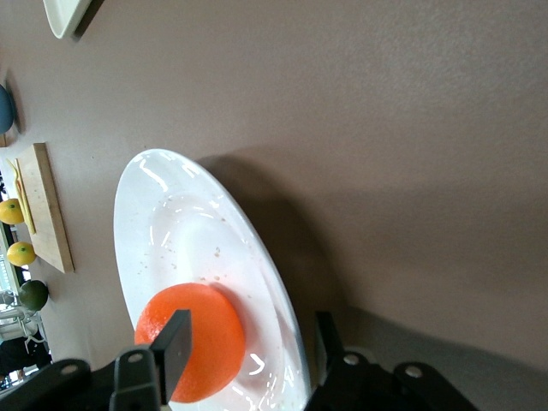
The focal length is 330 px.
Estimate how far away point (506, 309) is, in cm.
11.5
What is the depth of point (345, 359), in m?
0.11
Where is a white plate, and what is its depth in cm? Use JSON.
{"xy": [181, 230], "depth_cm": 25.4}
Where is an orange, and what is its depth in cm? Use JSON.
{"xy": [216, 360], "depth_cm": 19.6}
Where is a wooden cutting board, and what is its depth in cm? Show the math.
Position in the image: (50, 243)
Edge pixels: (28, 148), (55, 267)
Apparent span = √((55 − 28)² + (267 − 148)²) = 122 px
Physical span ≈ 23.3 cm
Distance = focal length × physical span ÷ apparent span = 330 × 23.3 ÷ 122 = 63.0 cm
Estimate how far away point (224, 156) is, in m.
0.21
